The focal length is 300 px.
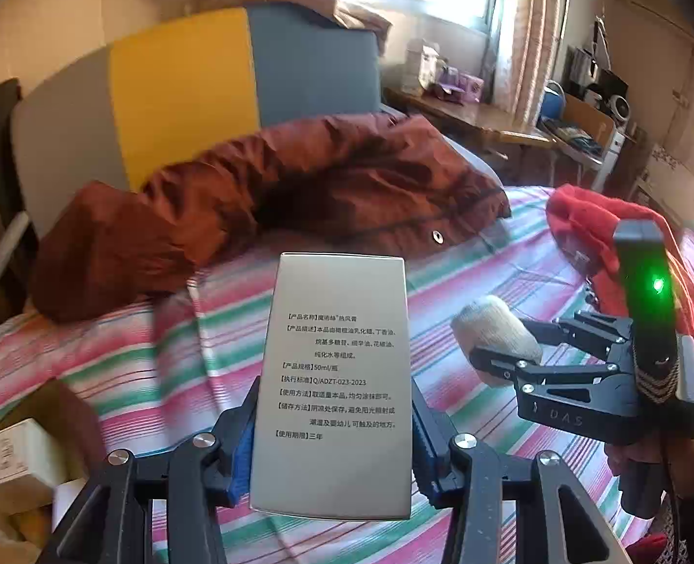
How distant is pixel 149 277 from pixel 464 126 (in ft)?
2.932

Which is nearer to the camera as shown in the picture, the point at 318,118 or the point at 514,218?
the point at 318,118

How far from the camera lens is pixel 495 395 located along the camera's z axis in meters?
0.227

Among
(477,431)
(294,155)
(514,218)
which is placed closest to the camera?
(477,431)

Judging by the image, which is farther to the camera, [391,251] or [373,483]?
[391,251]

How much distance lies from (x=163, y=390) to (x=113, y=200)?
0.194 metres

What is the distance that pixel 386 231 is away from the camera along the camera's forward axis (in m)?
0.320

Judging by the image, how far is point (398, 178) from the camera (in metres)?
0.332

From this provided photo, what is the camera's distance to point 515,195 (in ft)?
1.626

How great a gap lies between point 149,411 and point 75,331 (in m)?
0.148

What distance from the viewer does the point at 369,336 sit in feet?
0.339

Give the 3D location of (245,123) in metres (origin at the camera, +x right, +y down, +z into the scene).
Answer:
(-0.262, -0.427, 0.683)

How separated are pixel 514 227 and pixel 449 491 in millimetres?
441

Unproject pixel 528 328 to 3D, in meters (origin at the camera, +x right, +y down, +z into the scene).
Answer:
(0.151, 0.036, 0.214)

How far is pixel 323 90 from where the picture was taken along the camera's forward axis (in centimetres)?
72.1

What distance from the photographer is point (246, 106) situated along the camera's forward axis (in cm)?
65.9

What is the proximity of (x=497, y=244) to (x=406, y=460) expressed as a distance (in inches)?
14.36

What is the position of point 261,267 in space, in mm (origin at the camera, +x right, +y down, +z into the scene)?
(-89, -16, 306)

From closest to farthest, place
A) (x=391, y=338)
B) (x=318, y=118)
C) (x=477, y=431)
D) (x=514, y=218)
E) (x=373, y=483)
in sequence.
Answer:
(x=373, y=483), (x=391, y=338), (x=477, y=431), (x=318, y=118), (x=514, y=218)

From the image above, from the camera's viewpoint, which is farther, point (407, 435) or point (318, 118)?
point (318, 118)

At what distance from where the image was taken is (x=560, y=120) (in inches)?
50.63

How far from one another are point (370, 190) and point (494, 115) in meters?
1.023

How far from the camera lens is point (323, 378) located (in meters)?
0.094
